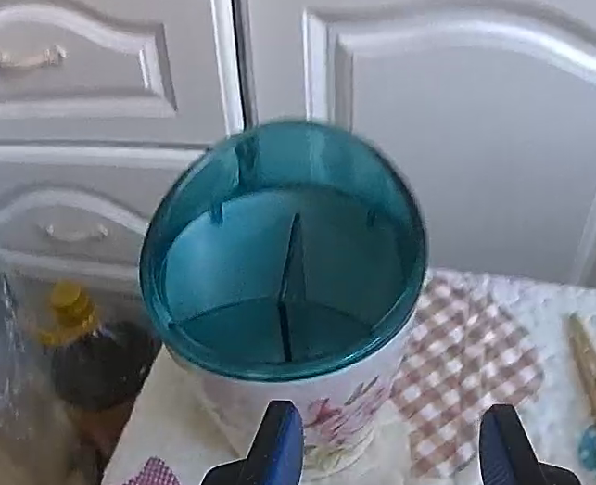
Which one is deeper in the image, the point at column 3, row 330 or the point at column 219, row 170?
The point at column 3, row 330.

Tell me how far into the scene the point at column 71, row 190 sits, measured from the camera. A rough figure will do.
62 cm.

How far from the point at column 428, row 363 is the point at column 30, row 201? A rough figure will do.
53 cm.

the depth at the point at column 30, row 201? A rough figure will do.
65 cm.

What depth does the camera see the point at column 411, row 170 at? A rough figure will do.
54 cm.

